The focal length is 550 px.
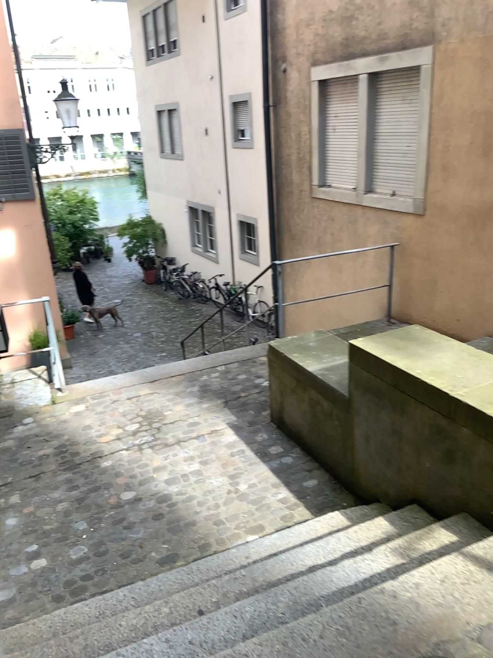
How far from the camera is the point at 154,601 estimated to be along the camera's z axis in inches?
92.0

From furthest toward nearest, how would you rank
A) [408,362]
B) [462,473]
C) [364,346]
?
[364,346]
[408,362]
[462,473]

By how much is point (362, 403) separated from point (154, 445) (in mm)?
1699

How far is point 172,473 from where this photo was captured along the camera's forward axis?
145 inches

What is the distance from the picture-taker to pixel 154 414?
4469 mm

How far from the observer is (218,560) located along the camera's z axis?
2.73m

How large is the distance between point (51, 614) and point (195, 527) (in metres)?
0.92

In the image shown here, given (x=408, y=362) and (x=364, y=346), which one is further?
(x=364, y=346)

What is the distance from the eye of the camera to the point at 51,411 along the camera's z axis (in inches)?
180

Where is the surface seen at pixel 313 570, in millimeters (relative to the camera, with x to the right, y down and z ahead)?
(279, 1021, 2256)

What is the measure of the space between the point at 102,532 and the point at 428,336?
7.06 ft

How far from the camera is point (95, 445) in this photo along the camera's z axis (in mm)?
4051

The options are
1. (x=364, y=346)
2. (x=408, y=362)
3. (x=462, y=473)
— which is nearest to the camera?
(x=462, y=473)

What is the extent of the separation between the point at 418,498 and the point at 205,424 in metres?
1.89

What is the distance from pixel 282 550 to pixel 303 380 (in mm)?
1199

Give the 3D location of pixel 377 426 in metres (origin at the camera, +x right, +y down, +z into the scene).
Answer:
(0.71, 0.56, 2.96)

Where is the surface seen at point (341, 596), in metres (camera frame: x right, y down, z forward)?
(0.34, 0.97, 1.94)

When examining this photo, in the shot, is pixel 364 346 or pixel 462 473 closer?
pixel 462 473

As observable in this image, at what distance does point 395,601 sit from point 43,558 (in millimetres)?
1989

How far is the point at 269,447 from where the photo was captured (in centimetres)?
390

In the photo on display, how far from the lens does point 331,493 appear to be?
332 cm

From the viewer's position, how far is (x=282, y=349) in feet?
12.8
